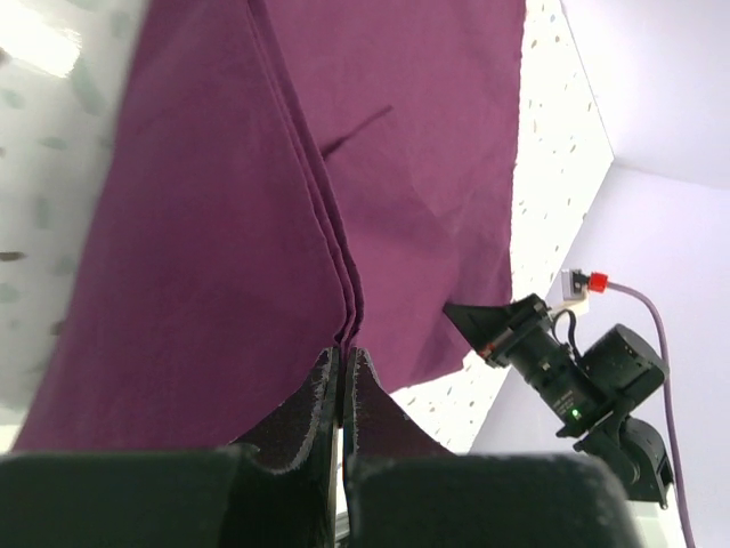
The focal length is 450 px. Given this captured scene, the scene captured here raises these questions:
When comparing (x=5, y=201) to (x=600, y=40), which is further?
(x=600, y=40)

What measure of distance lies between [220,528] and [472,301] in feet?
2.056

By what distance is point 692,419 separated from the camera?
751 mm

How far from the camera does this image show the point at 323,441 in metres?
0.079

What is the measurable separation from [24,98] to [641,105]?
2.412ft

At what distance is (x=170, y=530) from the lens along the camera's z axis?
0.030 m

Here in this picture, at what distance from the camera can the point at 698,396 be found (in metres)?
0.753

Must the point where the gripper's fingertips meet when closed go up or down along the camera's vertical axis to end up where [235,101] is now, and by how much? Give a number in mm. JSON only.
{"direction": "up", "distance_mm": 111}

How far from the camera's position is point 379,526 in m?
0.030

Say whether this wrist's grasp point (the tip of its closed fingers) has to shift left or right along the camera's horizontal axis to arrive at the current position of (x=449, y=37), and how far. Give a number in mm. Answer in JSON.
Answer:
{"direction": "right", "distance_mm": 78}

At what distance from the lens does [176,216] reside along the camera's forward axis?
231 millimetres

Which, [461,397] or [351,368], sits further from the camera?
[461,397]

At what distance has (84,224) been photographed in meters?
0.249

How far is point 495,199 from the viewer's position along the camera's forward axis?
578 millimetres

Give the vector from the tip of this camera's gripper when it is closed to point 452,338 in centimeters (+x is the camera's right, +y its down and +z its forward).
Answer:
(12.0, 6.1, 47.6)

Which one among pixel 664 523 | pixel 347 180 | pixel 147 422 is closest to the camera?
pixel 147 422

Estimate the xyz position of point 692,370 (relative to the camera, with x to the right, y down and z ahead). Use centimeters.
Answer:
(55.7, 16.1, 76.4)

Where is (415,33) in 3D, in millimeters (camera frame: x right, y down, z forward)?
(36, -204, 369)

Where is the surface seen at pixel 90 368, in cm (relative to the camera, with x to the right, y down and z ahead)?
(-15.6, 5.0, 24.4)

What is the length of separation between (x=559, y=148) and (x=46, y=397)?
68.2 centimetres

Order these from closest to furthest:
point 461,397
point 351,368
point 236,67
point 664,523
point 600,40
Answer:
1. point 351,368
2. point 236,67
3. point 664,523
4. point 600,40
5. point 461,397

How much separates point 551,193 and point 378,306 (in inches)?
17.31

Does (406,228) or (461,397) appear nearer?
(406,228)

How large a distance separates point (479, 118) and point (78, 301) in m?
0.412

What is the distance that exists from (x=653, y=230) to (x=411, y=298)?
0.636 metres

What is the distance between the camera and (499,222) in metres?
0.608

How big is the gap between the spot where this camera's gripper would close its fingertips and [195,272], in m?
0.123
